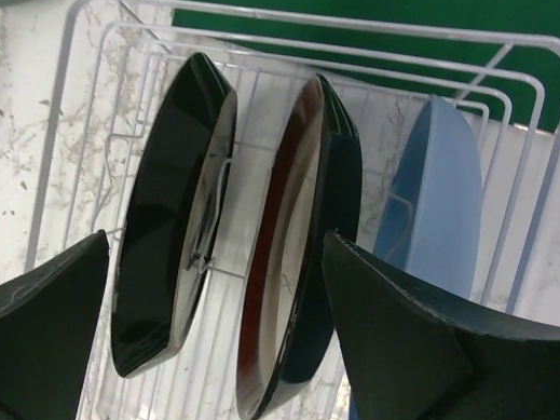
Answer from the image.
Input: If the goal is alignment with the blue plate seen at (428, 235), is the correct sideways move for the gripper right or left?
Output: Right.
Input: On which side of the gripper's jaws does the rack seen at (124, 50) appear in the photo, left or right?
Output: Left.
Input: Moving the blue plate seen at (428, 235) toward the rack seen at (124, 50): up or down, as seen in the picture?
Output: Up.
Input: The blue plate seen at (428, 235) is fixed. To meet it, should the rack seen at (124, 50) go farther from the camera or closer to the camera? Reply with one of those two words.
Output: Closer.
